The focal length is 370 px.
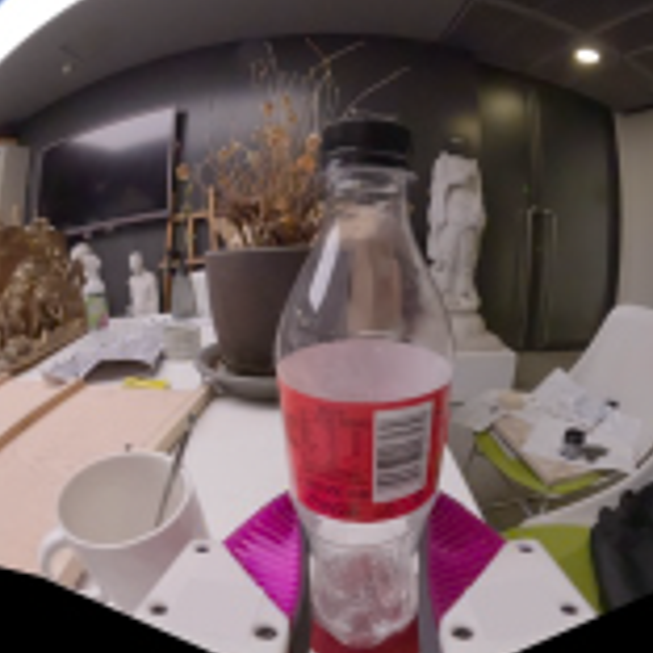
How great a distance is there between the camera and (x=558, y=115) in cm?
245.8

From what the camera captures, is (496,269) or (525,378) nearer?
(525,378)

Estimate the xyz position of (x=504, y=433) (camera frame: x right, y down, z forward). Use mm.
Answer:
(461, 276, 846)

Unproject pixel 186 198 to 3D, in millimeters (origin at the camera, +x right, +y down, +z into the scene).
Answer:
(-1037, -934, 2418)

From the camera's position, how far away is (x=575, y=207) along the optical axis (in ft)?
8.799

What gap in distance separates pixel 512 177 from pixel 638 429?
261.6cm

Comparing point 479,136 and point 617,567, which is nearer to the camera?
point 617,567

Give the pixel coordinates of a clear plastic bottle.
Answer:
(366, 366)

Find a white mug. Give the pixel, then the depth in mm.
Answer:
[115, 529], 183 mm

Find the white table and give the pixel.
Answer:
[232,429]

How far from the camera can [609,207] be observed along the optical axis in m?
2.669

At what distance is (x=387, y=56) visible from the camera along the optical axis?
90.45 inches

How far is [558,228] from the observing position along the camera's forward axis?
8.972ft

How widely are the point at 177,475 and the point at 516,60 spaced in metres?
3.551

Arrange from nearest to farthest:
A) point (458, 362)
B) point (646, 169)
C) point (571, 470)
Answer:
1. point (571, 470)
2. point (458, 362)
3. point (646, 169)

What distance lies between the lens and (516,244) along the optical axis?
9.158 feet

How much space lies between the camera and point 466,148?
252.1 cm

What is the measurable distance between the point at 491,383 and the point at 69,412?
81.66 inches

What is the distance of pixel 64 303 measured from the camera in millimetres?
860

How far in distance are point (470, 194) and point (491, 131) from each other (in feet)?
3.701
